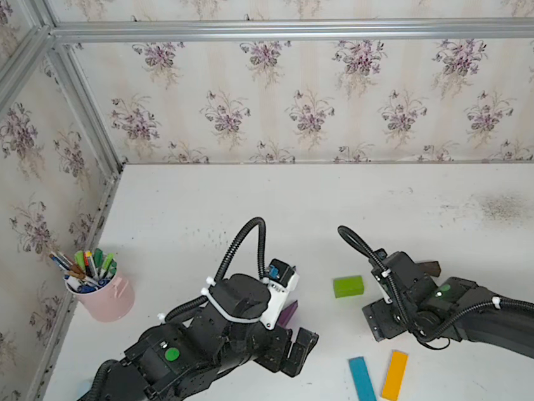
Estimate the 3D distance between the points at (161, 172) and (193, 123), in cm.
16.5
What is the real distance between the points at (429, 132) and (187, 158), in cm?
64.5
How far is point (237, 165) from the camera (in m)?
1.246
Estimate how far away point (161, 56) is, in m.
1.030
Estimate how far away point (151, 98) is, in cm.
110.6
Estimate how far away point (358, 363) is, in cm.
87.6
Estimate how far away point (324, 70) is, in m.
1.075
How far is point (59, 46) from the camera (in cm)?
95.6
